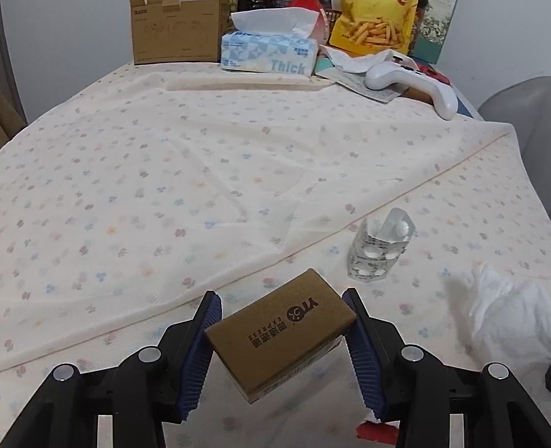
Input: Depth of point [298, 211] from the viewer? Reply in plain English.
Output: In camera coordinates, point [298, 211] has a depth of 0.220 metres.
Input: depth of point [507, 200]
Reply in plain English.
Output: The distance from the camera to point [507, 200] is 0.274 metres.
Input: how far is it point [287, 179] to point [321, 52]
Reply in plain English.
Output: The vector from point [287, 179] to point [321, 52] has a length of 0.377 metres.
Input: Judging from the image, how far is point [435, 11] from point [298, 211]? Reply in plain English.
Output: The actual distance between point [435, 11] and point [298, 211] is close to 0.780 metres.
